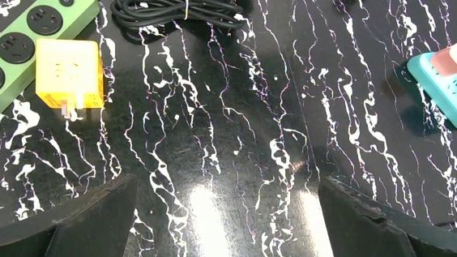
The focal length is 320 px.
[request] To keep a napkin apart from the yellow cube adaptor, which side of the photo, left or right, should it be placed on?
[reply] right
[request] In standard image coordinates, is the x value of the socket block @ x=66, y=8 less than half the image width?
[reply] yes
